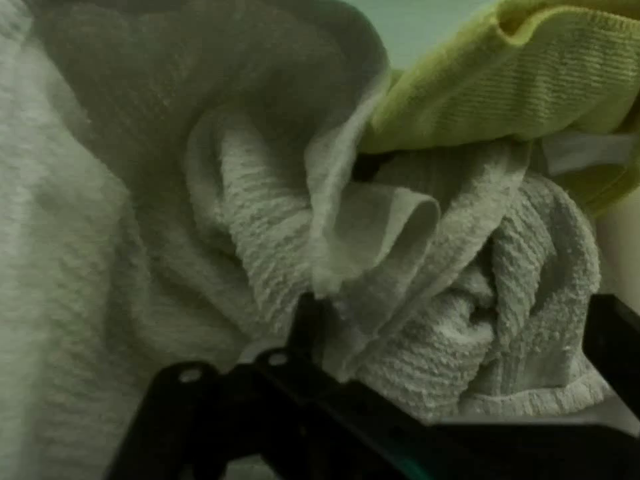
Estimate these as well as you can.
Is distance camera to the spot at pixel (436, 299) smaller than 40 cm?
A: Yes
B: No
A: Yes
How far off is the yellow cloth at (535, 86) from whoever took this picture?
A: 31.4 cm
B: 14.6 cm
B: 14.6 cm
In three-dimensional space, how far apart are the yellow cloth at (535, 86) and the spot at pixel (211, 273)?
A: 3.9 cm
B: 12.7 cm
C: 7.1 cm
B: 12.7 cm
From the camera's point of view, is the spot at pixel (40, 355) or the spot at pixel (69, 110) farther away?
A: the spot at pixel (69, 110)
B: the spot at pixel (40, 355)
A: the spot at pixel (69, 110)
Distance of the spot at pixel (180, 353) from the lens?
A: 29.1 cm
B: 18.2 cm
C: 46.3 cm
B: 18.2 cm
